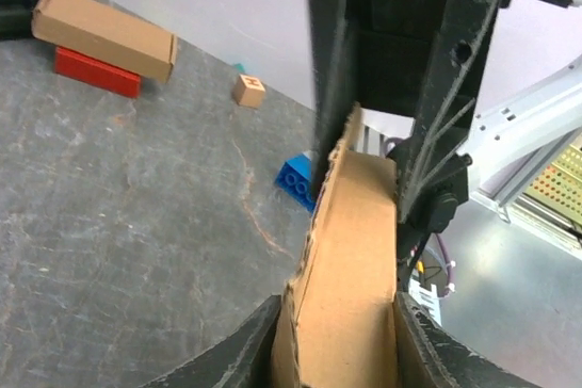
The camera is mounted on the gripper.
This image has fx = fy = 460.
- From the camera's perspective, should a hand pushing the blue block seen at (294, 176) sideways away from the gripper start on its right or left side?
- right
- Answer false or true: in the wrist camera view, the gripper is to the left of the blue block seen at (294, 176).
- false
